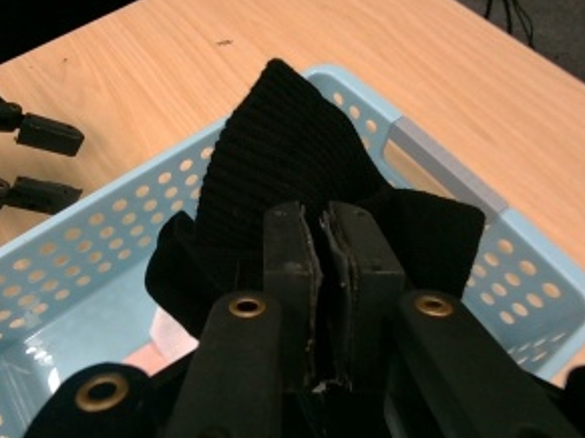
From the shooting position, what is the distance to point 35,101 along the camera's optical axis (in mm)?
376

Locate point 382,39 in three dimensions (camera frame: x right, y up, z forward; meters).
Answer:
(0.086, 0.171, 0.416)

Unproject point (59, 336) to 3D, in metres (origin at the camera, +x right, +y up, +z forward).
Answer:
(-0.152, -0.077, 0.279)

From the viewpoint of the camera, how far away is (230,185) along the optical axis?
0.119 meters

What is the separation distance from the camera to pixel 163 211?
27.8cm

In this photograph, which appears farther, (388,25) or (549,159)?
(388,25)

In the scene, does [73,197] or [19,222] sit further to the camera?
[19,222]

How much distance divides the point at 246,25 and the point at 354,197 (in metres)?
0.352

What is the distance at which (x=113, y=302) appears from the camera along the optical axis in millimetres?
289

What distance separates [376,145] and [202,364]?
245 millimetres

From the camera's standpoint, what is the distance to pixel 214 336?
0.063 m

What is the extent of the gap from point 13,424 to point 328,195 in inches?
9.69

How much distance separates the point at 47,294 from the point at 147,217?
76 millimetres

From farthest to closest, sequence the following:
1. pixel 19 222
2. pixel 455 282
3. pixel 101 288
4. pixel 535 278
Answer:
pixel 19 222
pixel 101 288
pixel 535 278
pixel 455 282

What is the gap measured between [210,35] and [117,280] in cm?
25.6

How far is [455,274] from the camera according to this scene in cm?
11.7

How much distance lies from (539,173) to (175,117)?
0.297 m

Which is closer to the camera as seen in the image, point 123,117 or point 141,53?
point 123,117

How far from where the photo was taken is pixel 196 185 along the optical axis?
281mm

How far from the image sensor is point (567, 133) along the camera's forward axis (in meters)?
0.364

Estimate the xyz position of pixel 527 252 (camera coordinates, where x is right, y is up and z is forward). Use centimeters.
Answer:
(12.0, -1.7, 22.9)

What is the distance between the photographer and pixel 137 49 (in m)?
0.407

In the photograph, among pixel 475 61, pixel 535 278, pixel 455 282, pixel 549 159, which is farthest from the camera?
pixel 475 61
